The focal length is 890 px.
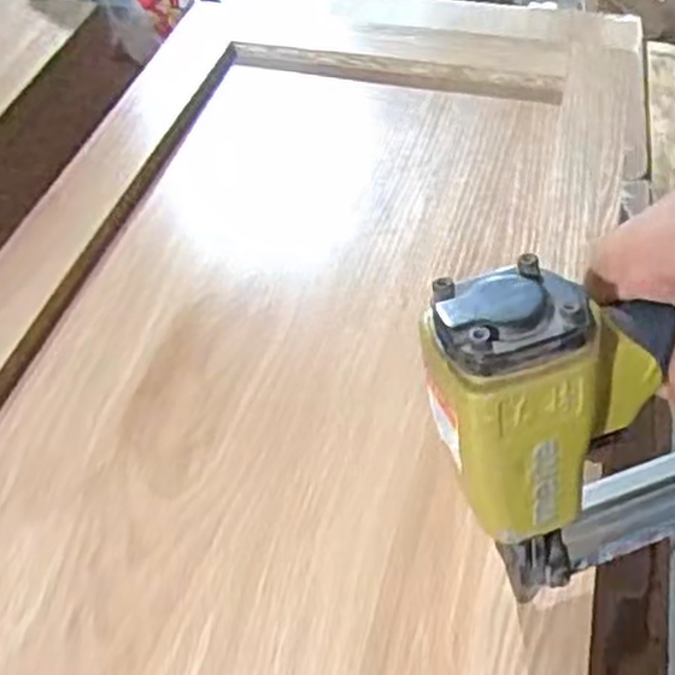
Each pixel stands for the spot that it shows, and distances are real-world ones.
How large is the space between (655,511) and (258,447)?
0.726ft

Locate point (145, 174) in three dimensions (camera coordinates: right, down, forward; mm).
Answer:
(-143, -125, 686)

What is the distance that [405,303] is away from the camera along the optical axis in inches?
22.78

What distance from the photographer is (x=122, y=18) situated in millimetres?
978

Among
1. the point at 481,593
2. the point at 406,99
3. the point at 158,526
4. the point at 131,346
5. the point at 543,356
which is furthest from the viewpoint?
the point at 406,99

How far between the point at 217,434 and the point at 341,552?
10.7 centimetres

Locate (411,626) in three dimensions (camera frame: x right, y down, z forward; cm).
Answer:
(3.7, 13.8, 44.6)

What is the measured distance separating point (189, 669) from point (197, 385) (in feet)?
0.552

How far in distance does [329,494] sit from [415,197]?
25.1 cm

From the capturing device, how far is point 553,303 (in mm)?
325

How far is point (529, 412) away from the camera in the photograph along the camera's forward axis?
0.324 m

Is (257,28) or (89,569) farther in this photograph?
(257,28)

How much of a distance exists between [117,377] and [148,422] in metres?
0.040

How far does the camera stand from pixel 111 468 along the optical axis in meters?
0.521

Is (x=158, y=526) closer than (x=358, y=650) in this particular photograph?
No

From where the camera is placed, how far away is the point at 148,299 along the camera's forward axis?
597mm

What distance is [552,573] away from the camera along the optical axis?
40.6cm

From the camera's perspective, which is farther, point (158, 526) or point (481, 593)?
point (158, 526)

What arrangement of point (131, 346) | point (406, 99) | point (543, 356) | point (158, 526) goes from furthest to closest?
point (406, 99)
point (131, 346)
point (158, 526)
point (543, 356)

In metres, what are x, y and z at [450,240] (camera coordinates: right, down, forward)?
(0.080, -0.069, 0.619)

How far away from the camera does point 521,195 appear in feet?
2.095

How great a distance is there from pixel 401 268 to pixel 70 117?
440 millimetres

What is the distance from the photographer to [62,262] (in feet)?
2.100
